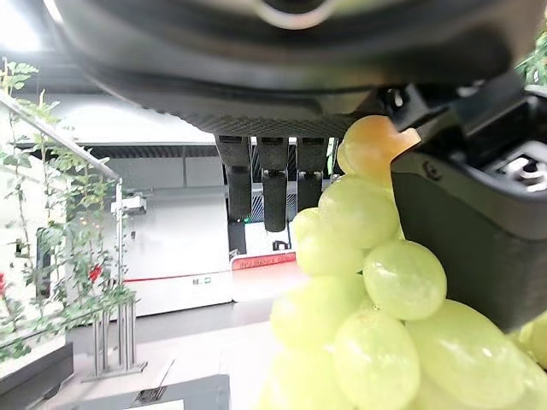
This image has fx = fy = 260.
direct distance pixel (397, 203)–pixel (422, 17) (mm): 46
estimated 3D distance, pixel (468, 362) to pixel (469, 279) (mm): 19
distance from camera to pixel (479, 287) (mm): 65
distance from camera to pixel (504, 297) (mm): 62
